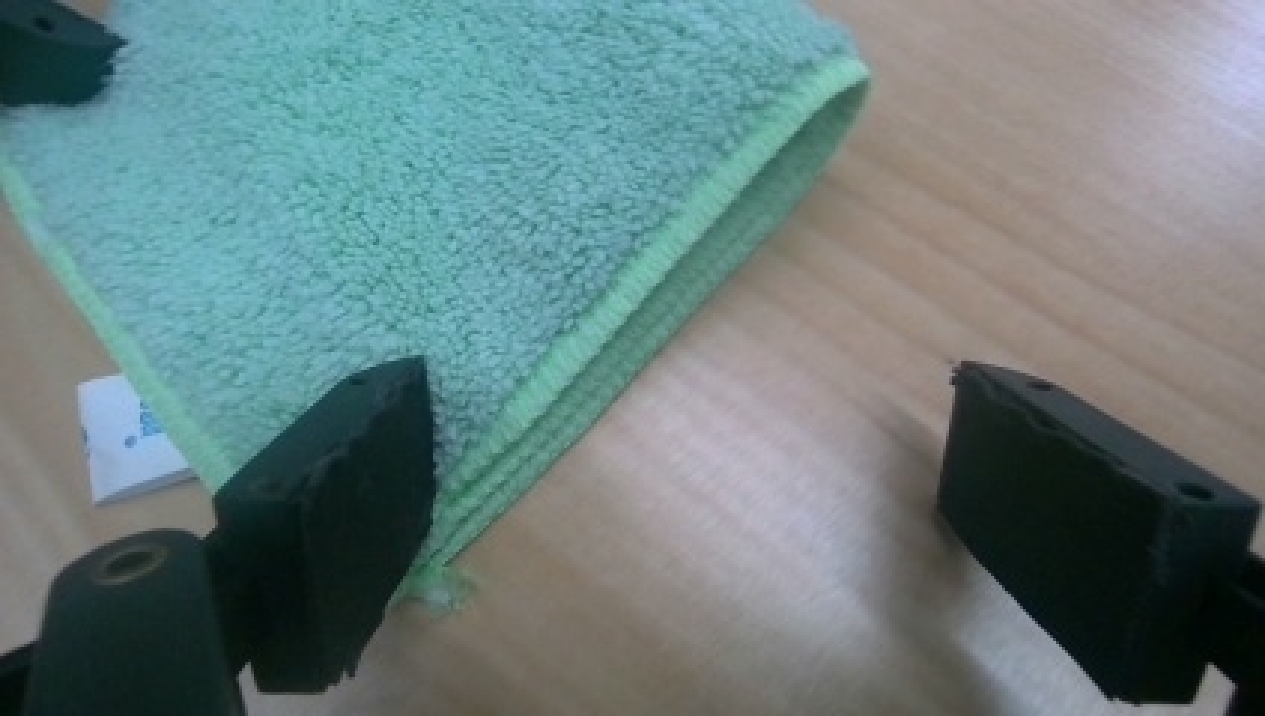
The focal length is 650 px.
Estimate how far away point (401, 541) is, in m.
0.078
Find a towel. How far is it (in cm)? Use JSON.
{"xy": [356, 183], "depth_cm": 10.5}
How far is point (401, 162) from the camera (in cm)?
10.5
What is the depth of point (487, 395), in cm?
9.1
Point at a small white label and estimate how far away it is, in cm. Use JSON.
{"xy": [138, 463], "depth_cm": 10.5}
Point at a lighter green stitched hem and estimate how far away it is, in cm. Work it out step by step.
Pixel: (669, 275)
Edge pixels: (434, 529), (863, 69)
Size in pixels = √((863 - 434)² + (529 - 69)²) = 629 px
Actual size ≈ 9.0 cm
Distance from the camera = focal length · actual size / size in pixels = 650 · 9.0 / 629 = 9.3 cm
